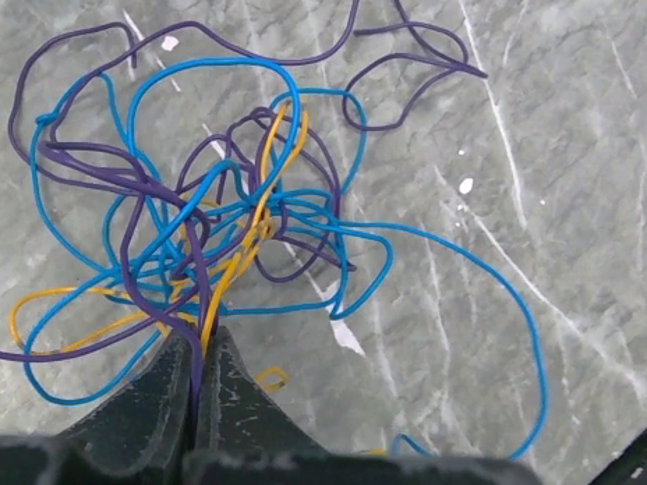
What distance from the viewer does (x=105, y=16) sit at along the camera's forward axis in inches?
9.46

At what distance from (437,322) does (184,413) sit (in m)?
0.187

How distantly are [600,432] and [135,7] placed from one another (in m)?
0.270

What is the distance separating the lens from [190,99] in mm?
245

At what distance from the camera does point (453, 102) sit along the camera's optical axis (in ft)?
0.938

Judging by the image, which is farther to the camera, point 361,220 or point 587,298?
point 587,298

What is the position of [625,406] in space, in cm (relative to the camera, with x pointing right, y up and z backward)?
(13.1, -7.3, -28.4)

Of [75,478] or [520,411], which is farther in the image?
[520,411]

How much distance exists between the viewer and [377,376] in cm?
24.9

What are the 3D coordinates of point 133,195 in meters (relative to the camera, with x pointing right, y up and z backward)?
(-0.075, 0.019, -0.230)

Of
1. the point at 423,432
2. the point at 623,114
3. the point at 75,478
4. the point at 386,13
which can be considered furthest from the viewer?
the point at 623,114

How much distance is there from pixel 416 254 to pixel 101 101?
14.5 cm

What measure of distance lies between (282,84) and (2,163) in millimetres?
119

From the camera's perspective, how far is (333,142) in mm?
263

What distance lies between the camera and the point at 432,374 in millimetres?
257

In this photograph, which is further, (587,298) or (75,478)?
(587,298)

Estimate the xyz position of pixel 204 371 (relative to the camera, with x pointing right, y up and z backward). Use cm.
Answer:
(-2.2, -2.3, -10.6)

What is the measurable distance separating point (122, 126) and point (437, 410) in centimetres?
17.3

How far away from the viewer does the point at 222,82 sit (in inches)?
9.90

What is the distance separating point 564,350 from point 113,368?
193 mm

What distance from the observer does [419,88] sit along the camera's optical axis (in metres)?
0.282

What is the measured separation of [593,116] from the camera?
30.9 centimetres

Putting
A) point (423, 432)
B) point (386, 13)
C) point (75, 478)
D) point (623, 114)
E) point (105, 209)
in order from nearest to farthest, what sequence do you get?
point (75, 478) < point (105, 209) < point (423, 432) < point (386, 13) < point (623, 114)
